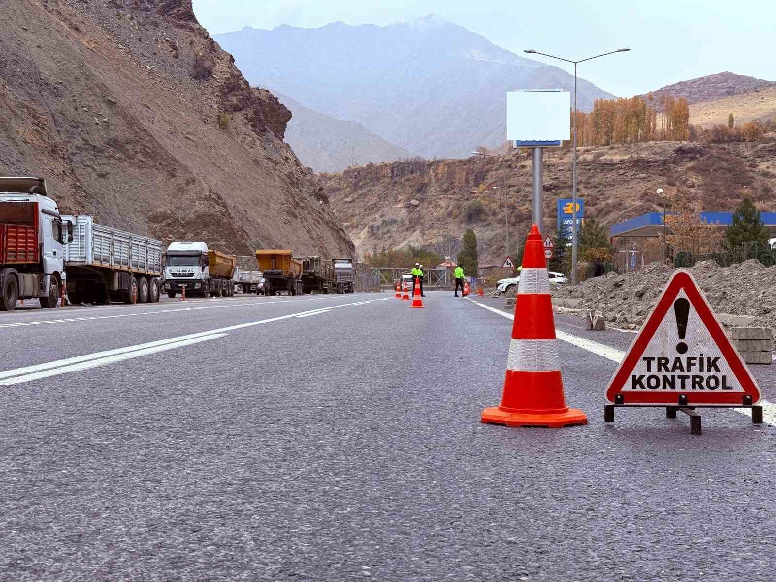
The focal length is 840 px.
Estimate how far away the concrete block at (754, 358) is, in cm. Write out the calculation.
Opposite edges: (740, 355), (772, 355)
Actual size ≈ 31.8 cm
Size in pixels = 772 - 740 = 32 px
Depth = focal length * actual size / size in pixels = 840 * 31.8 / 32 = 834.8 cm
